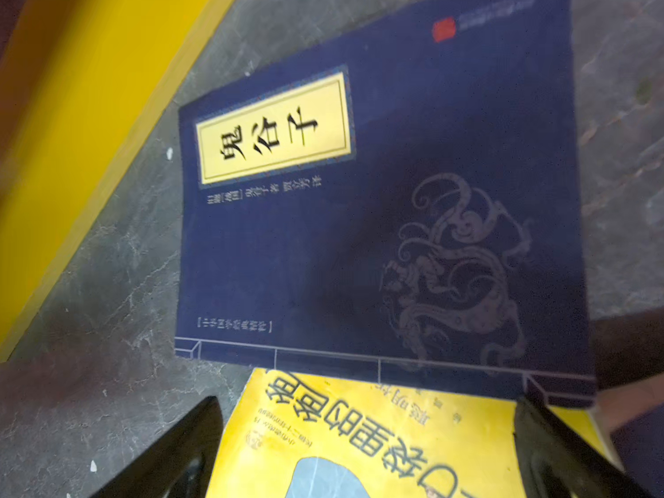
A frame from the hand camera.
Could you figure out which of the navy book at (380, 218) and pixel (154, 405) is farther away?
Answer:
pixel (154, 405)
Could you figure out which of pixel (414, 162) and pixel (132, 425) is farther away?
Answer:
pixel (132, 425)
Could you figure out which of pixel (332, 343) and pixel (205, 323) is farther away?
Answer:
pixel (205, 323)
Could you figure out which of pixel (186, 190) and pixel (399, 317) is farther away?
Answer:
pixel (186, 190)
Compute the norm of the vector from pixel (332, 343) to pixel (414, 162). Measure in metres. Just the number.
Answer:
0.076
